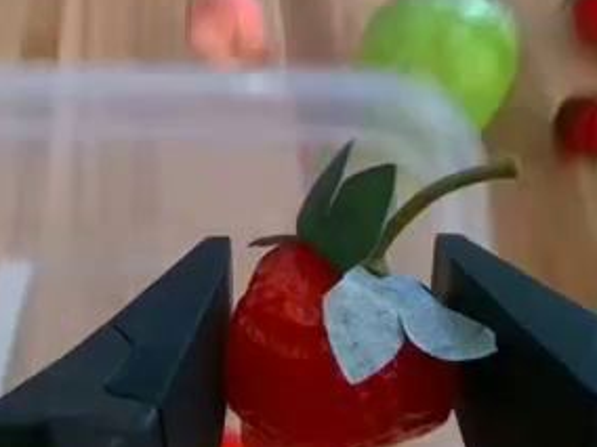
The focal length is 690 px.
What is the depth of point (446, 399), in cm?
8.7
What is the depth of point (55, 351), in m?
0.208
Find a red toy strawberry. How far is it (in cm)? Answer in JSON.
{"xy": [326, 403], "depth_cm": 8.5}
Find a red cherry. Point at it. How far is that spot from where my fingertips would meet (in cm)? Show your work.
Where the fingertips would meet: pixel (339, 269), depth ≈ 10.9 cm
Red cherry: pixel (583, 120), depth ≈ 22.4 cm
Ahead = object depth - fingertip depth = 22.4 - 10.9 = 11.5 cm
Right of the fingertips ≈ 9.1 cm
Down from the fingertips ≈ -2.9 cm
Distance = sqrt(ahead^2 + right^2 + down^2) = sqrt(11.5^2 + 9.1^2 + (-2.9)^2) = 14.9 cm
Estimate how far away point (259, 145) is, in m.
0.241
